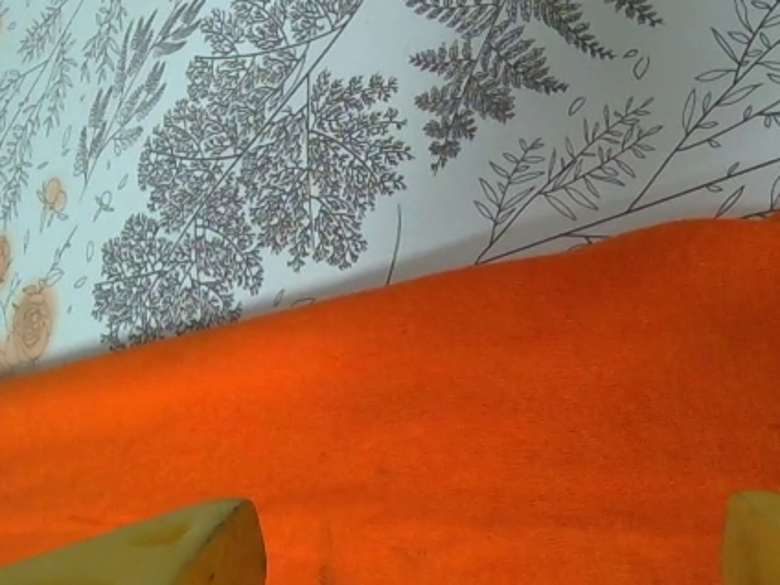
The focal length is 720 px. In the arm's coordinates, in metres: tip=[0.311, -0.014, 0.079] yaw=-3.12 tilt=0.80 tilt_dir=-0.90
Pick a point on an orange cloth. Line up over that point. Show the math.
Orange cloth: pixel (589, 422)
Spot straight below the gripper: (656, 469)
Gap right in the picture: about -0.015 m
Gap up in the picture: about 0.009 m
Picture right, in the arm's axes = (cos(yaw), sin(yaw)) = (cos(-3.12), sin(-3.12)) = (-1.000, -0.022)
Picture up, in the arm's axes = (-sin(yaw), cos(yaw)) = (0.022, -1.000)
Move = gap right * picture right + gap up * picture up = -0.015 * (-1.000, -0.022) + 0.009 * (0.022, -1.000) = (0.015, -0.009) m
Goal = tip + move = (0.311, -0.014) + (0.015, -0.009) = (0.326, -0.023) m
Length of the move = sqrt(0.015^2 + (-0.009)^2) = 0.017 m
Lined up before moving (within 0.02 m)? 0.017 < 0.02, so yes
